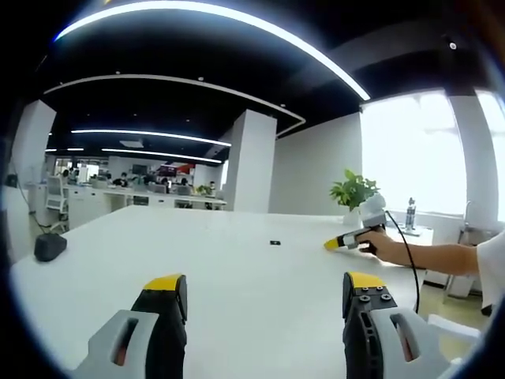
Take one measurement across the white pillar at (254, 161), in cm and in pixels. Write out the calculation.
True size ≈ 86.6 cm
Edges: (229, 159), (272, 163)
Size in pixels = √((272 − 229)² + (163 − 159)²) = 43 px
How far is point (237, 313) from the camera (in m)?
0.158
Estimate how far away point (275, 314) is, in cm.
16.1
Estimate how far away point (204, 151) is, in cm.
517.1
